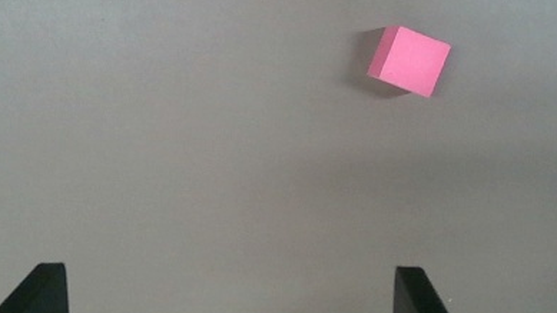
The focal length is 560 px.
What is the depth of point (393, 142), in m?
0.654
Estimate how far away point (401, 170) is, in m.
0.657
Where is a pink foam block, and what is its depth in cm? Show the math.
Position in the image: (408, 60)
Edge pixels: (378, 48), (439, 72)
Size in pixels = √((439 − 378)² + (72 − 48)²) = 66 px
Physical size ≈ 7.0 cm
Depth = focal length × physical size ÷ size in pixels = 560 × 7.0 ÷ 66 = 59.4 cm
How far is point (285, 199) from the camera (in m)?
0.657
